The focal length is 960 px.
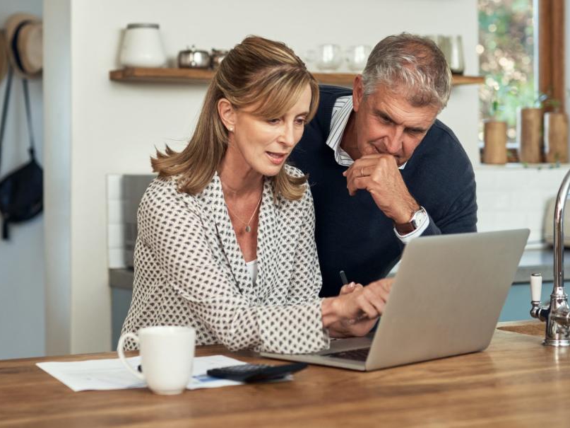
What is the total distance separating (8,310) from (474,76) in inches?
113

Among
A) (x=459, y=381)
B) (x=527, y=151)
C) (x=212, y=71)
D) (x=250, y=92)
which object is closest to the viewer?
(x=459, y=381)

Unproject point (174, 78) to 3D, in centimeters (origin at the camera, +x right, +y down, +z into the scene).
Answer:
(-42, -51, 366)

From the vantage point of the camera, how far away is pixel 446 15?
424cm

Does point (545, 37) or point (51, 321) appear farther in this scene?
point (545, 37)

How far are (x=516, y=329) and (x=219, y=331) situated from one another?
78cm

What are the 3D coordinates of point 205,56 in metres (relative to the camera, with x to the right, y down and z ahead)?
(-0.30, -0.60, 3.69)

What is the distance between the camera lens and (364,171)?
2.16 metres

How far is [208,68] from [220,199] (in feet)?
5.70

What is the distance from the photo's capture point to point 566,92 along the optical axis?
4665mm

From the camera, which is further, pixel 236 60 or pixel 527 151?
pixel 527 151

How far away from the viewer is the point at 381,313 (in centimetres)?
180

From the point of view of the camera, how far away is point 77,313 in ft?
12.1

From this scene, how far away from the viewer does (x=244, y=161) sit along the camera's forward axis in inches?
83.9

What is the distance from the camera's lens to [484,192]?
4364mm

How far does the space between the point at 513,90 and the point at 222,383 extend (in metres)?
3.43

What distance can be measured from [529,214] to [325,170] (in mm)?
2177

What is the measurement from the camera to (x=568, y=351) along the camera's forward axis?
75.1 inches

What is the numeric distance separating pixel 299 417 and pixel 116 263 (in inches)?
95.4

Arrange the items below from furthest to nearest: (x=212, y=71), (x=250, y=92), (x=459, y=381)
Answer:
(x=212, y=71) → (x=250, y=92) → (x=459, y=381)

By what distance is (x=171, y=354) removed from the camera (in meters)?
1.50

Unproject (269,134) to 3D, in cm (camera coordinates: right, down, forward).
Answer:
(-3, -17, 202)

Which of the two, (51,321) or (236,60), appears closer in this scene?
(236,60)
